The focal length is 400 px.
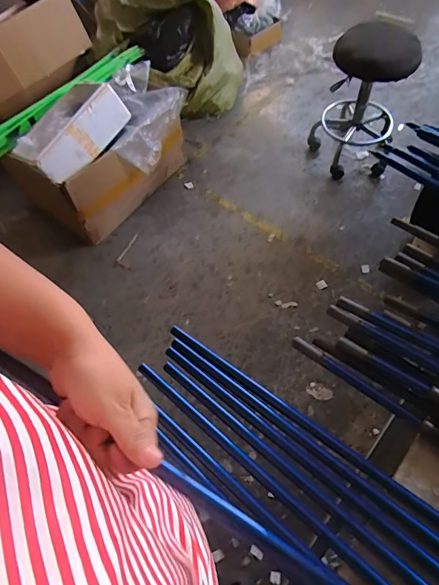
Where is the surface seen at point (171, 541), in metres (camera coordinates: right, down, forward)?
(-0.039, 0.202, 0.325)

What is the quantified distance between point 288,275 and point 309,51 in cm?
145.4

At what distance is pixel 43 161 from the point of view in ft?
4.716

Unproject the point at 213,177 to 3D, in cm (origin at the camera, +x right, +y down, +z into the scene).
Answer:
(-2.8, -52.5, 182.8)

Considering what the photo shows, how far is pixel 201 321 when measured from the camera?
1523 millimetres

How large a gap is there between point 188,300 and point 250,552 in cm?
84.8

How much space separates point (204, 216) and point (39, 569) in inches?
64.29

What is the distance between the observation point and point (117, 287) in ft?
5.191

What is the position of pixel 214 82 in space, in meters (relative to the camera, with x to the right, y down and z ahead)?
(-0.022, -0.988, 1.888)

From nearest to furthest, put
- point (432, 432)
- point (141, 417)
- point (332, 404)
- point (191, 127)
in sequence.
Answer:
point (141, 417), point (432, 432), point (332, 404), point (191, 127)

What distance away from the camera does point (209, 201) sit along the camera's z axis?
1.780 m

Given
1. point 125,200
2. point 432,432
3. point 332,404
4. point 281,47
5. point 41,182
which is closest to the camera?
point 432,432

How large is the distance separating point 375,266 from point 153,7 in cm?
144.6

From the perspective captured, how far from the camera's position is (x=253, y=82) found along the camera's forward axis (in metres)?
2.154

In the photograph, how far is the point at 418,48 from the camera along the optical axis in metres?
1.393

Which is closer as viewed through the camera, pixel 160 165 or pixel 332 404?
pixel 332 404

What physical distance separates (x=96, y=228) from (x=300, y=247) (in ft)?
2.709

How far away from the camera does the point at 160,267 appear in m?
1.588

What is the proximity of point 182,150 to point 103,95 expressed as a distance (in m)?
0.495

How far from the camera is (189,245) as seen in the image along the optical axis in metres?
1.695

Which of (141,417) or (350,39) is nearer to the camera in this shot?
(141,417)

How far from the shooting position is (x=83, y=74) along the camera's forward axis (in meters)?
1.635

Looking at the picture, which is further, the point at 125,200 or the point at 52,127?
the point at 125,200
